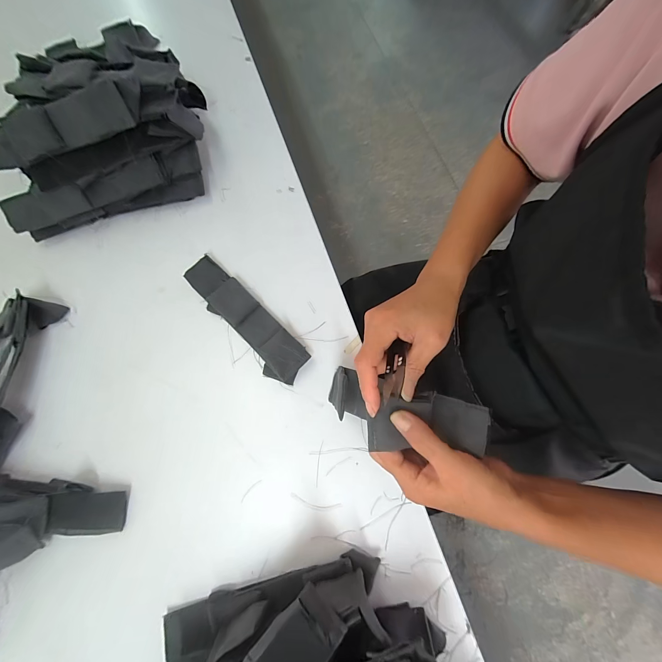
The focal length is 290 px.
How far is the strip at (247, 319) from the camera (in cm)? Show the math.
Opposite edges: (191, 267), (297, 374)
Physical span ≈ 19.2 cm
Span in pixels = √((297 − 191)² + (374 − 267)²) = 151 px
Depth = focal length × physical span / span in pixels = 290 × 19.2 / 151 = 36.9 cm
